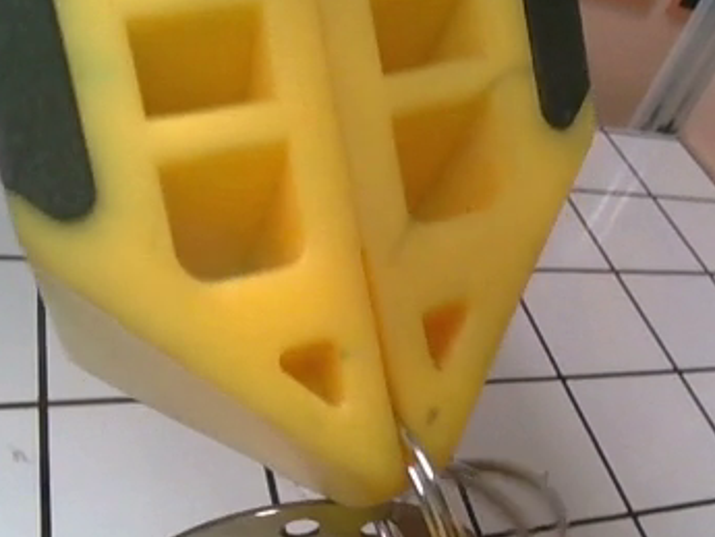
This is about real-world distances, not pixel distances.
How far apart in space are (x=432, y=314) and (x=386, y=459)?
1.3 centimetres

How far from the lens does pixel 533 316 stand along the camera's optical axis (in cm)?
55.2

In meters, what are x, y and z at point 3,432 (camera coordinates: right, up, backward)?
(-0.160, -0.075, -0.388)

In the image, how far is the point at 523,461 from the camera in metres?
0.454

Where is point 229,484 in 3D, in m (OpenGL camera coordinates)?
(-0.061, -0.103, -0.397)

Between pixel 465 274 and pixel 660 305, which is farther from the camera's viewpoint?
pixel 660 305

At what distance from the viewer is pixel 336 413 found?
0.223ft

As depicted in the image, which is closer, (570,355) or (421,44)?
(421,44)

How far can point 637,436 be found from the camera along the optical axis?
49.4 centimetres

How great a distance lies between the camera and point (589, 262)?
61.7 centimetres

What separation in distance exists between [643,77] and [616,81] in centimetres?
3.3

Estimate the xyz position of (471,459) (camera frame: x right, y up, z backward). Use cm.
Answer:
(6.3, -10.5, -44.5)

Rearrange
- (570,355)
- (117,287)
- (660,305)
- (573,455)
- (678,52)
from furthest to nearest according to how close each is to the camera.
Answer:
(678,52)
(660,305)
(570,355)
(573,455)
(117,287)

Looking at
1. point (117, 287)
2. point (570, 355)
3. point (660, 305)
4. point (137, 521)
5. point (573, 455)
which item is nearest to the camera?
point (117, 287)

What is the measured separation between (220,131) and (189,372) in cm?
1.9

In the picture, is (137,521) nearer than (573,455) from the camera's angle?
Yes

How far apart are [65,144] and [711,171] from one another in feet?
2.833

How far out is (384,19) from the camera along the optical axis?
0.073m

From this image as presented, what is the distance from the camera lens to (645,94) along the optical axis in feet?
2.857

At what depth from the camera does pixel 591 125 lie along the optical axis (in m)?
0.077

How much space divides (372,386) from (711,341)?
585mm

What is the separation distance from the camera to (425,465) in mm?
71

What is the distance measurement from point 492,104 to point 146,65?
3.0 centimetres
